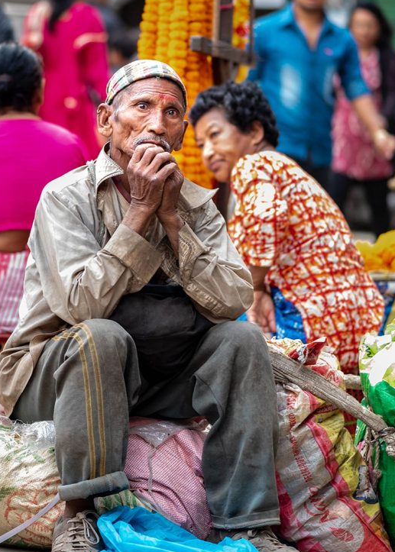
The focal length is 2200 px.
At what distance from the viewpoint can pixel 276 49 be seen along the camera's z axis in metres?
12.5

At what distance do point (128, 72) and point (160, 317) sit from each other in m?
0.82

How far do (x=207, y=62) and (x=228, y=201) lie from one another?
680mm

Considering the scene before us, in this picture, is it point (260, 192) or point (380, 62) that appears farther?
point (380, 62)

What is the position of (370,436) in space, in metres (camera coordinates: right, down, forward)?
(0.55, 0.50, 6.92)

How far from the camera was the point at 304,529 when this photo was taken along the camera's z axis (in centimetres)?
655

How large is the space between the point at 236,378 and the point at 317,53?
6701 mm

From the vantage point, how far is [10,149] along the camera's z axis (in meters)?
8.97

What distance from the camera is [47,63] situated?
1512cm

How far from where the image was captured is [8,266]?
8.86 m

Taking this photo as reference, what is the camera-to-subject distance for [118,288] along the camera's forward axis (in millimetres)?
6123

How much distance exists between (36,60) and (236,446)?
3484 millimetres

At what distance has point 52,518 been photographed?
6387 millimetres

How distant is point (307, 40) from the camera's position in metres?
12.7

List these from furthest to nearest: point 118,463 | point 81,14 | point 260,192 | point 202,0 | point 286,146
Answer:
point 81,14 → point 286,146 → point 202,0 → point 260,192 → point 118,463

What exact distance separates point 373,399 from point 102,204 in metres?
1.10

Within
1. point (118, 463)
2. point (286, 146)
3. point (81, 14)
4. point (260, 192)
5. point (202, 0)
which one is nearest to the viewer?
point (118, 463)

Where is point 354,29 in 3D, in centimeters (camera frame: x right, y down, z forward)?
(121, -190, 1692)

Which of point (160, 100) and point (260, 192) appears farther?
point (260, 192)

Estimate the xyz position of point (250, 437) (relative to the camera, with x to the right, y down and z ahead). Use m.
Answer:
(0.15, 0.45, 6.14)

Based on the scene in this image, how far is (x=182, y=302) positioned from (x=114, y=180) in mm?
484

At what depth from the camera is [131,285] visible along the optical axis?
621 centimetres

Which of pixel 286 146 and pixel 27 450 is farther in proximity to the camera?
pixel 286 146
